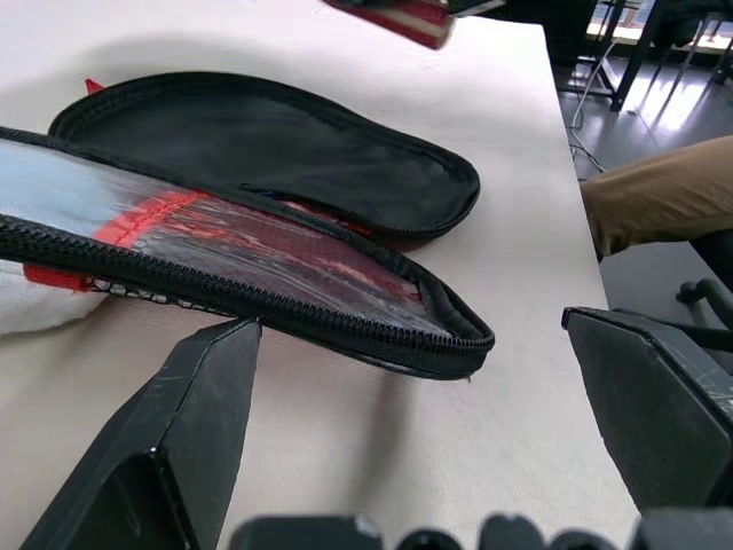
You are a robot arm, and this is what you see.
How far does the spot at pixel (x=696, y=414) lie from the point of view of this shot?
(1) 3.7 cm (2) 1.3 cm (3) 6.3 cm (4) 2.2 cm
Answer: 3
How far is the spot at pixel (x=438, y=304) from where the picture was taken?
(1) 24.6 cm (2) 10.4 cm (3) 16.0 cm (4) 37.8 cm
Answer: 3
Tell me the depth offset from the spot at pixel (x=707, y=371) to the spot at pixel (x=439, y=261).
(1) 15.9 cm (2) 31.8 cm
Answer: 1
